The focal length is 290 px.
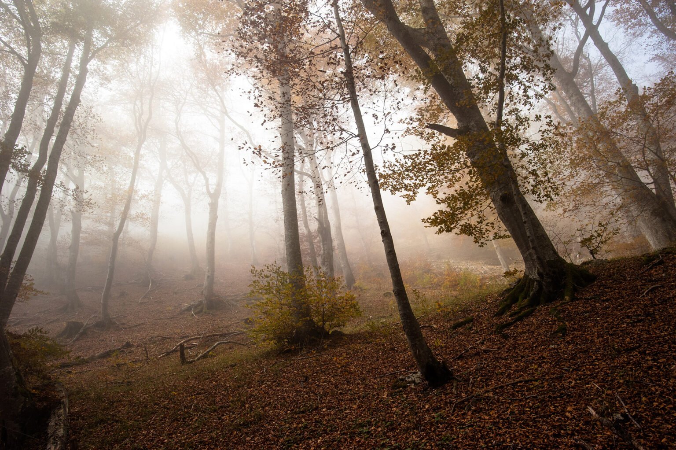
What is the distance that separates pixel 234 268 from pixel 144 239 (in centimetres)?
1146

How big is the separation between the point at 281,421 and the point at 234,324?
9.74 metres

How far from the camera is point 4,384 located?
4547mm

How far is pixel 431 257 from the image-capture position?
79.5 ft

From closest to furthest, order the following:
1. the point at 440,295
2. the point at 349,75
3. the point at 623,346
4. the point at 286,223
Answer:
the point at 623,346 → the point at 349,75 → the point at 286,223 → the point at 440,295

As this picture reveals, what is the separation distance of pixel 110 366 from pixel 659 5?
26754 millimetres

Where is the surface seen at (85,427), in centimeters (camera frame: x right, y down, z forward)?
(-431, 346, 502)

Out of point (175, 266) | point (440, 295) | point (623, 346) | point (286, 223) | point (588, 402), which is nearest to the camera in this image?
point (588, 402)

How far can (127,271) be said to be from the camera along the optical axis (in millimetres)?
23000

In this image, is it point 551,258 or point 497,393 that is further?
point 551,258

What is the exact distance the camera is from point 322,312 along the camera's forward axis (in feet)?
24.3

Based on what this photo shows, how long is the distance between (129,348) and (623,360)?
1406 cm

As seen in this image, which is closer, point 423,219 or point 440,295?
point 423,219

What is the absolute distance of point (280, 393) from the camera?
5.30 m

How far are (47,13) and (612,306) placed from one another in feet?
60.4

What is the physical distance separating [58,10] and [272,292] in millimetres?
13341

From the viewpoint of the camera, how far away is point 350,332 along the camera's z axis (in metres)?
8.72

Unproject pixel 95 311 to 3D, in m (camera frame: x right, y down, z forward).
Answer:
(-13.49, 4.83, 16.34)

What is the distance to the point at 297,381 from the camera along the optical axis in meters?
5.67

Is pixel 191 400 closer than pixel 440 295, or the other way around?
pixel 191 400

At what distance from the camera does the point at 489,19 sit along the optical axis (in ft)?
19.0

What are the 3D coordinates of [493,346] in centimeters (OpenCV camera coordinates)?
(262, 204, 496)

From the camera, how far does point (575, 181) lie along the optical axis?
36.3 ft
